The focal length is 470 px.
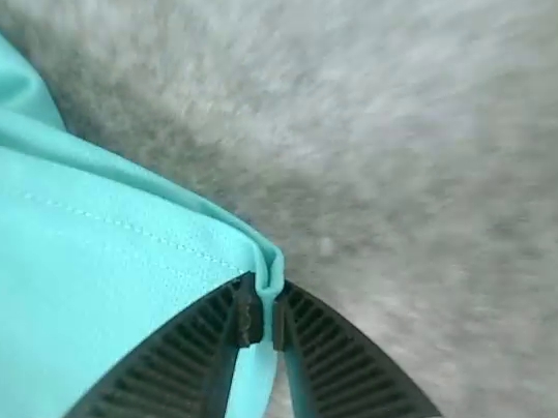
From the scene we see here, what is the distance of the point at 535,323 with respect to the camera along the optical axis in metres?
0.170

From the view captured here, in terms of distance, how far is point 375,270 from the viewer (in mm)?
163

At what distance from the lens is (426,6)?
136mm

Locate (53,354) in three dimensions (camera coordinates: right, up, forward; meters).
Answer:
(-0.075, -0.049, 0.160)

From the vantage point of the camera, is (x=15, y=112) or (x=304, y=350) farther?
(x=15, y=112)

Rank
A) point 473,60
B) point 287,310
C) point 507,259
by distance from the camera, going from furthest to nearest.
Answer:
1. point 507,259
2. point 473,60
3. point 287,310

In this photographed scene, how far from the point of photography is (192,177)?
152mm

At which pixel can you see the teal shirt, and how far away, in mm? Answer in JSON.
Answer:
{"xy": [84, 295], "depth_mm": 154}

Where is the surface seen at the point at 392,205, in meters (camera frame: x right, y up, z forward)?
(0.038, 0.001, 0.156)

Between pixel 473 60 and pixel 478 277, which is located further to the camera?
pixel 478 277

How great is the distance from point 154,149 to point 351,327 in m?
0.084

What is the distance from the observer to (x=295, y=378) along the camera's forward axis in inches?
3.93

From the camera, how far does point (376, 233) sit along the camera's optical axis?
0.521 ft

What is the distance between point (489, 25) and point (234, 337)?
11.6 cm

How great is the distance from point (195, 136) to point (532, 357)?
0.488ft

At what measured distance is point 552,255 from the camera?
0.162m

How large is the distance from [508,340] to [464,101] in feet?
0.302

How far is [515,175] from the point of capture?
0.152 metres
